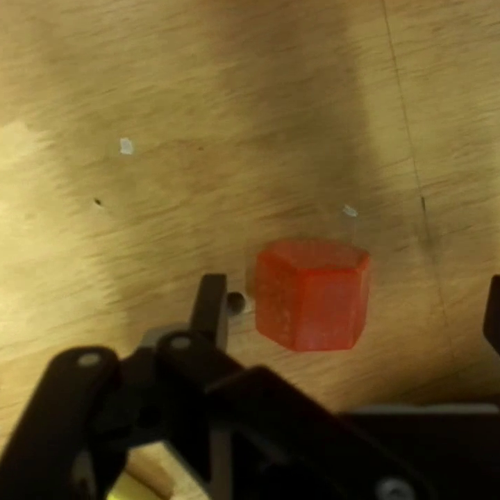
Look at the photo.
- object width the wider orange-red block at (x=311, y=273) (m): 0.037
- the wider orange-red block at (x=311, y=273) depth from viewpoint (m): 0.155
